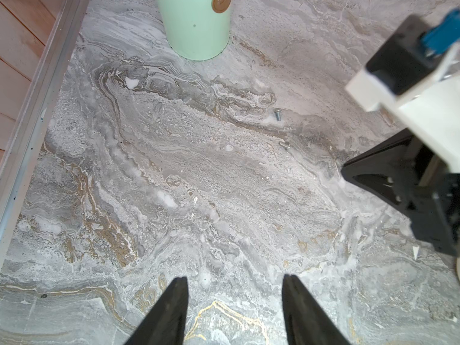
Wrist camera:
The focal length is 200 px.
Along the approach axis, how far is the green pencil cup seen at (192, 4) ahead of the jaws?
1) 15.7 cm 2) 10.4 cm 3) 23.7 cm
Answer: 3)
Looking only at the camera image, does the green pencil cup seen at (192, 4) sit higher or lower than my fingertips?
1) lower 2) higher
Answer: 2)
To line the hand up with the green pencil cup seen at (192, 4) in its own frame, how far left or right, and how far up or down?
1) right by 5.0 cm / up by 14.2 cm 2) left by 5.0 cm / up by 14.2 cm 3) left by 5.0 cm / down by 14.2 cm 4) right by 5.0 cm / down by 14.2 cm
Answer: 2)
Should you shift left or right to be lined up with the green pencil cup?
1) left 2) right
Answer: 1)
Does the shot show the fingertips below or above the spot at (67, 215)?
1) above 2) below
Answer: 2)
